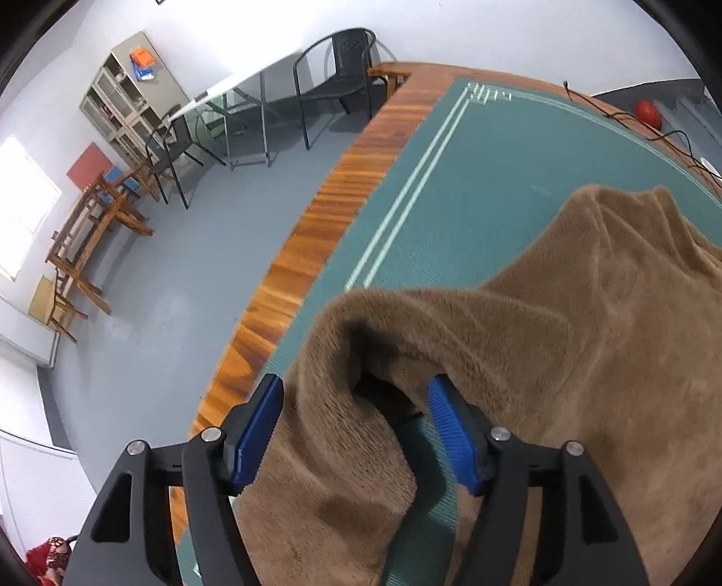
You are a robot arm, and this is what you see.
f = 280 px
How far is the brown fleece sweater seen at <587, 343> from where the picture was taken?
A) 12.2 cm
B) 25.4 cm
A
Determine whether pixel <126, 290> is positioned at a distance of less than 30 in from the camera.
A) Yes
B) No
B
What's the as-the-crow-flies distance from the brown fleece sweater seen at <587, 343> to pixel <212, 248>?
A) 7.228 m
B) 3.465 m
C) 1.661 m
C
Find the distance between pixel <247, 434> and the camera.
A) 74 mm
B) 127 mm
A
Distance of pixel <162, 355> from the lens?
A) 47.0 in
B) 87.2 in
A
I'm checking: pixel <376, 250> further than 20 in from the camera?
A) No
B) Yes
A
